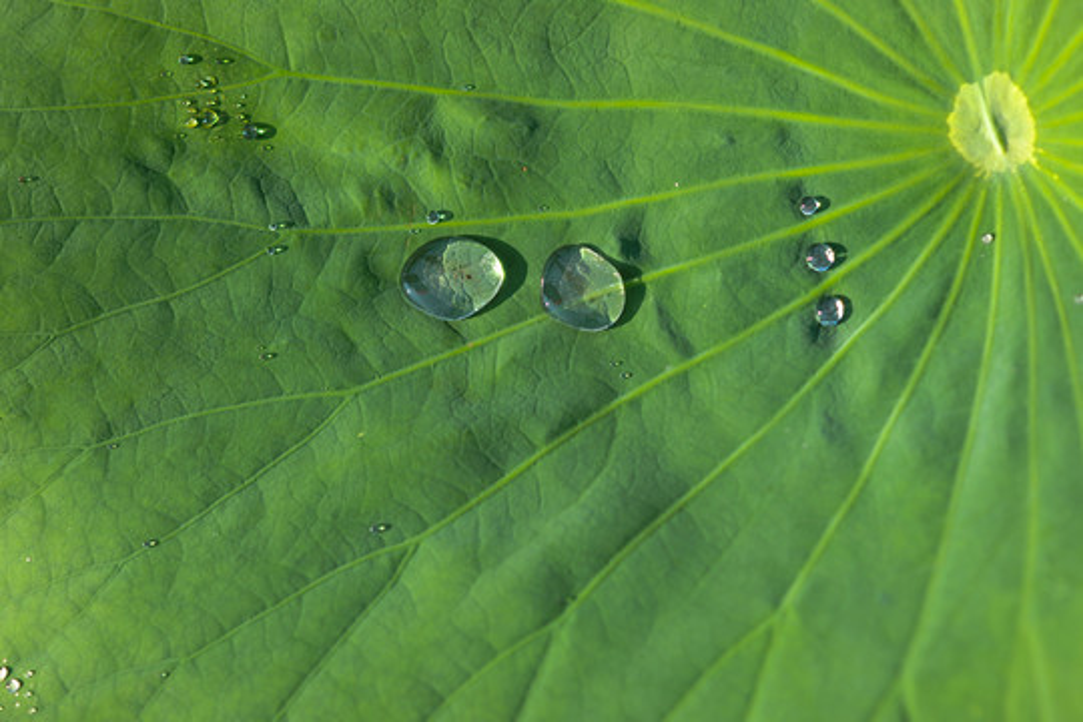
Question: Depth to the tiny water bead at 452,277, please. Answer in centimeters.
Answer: 16.9 cm

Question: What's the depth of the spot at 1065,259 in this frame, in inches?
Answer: 6.5 in

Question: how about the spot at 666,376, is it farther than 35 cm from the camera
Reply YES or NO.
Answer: NO

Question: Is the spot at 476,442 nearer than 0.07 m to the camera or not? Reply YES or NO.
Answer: NO

